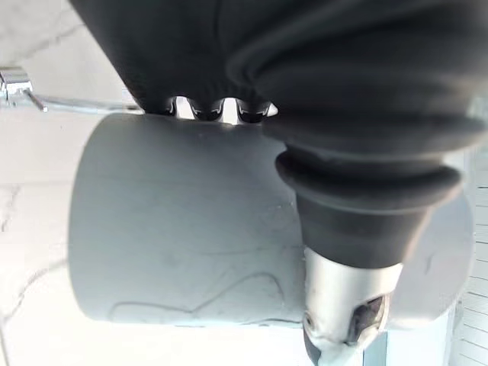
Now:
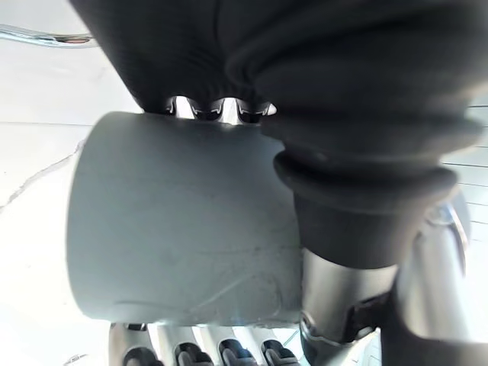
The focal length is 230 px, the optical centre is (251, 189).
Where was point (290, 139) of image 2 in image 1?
on the gripper
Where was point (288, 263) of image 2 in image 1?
moved
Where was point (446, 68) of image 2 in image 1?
on the gripper
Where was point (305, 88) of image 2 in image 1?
on the gripper
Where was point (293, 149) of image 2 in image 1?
on the gripper
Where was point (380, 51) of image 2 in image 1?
on the gripper
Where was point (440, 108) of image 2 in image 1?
on the gripper
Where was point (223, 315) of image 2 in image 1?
moved
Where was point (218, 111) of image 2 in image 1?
on the gripper
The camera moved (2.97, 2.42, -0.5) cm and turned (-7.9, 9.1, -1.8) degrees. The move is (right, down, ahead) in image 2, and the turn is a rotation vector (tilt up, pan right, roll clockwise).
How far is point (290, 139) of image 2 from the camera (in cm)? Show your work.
Match in image 1: it moves with the camera, so can't triangulate
Estimated depth ≈ 6.0 cm
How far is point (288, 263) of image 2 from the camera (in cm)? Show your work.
Match in image 1: it moved, so can't triangulate
Estimated depth ≈ 8.2 cm
